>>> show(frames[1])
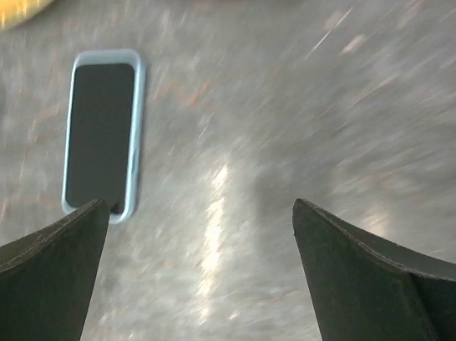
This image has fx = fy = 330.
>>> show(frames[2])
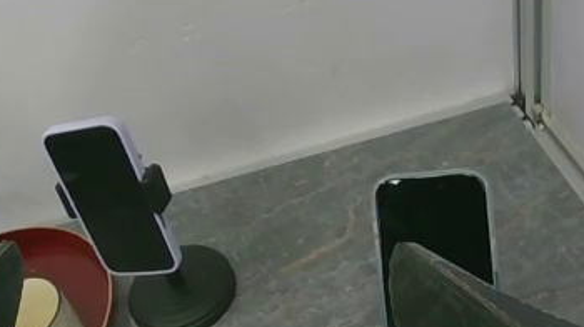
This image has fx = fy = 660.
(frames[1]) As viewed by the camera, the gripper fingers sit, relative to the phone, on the right.
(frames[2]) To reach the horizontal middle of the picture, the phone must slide right.
